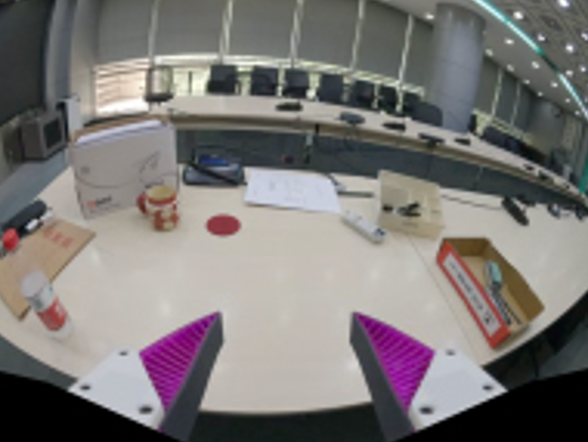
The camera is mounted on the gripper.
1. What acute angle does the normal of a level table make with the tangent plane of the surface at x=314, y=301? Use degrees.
90 deg
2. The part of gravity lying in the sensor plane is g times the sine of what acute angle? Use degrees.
57 deg
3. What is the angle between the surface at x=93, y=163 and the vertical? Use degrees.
0 deg
